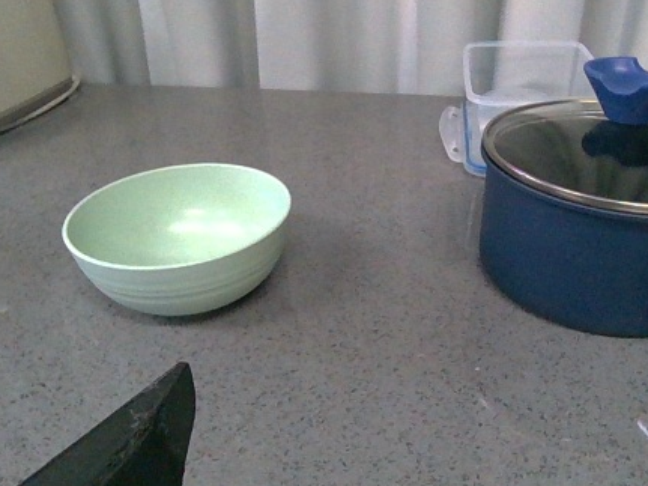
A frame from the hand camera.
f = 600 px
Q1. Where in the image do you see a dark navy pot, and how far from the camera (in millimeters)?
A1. [626, 221], 293mm

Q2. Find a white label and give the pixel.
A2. I don't see a white label.

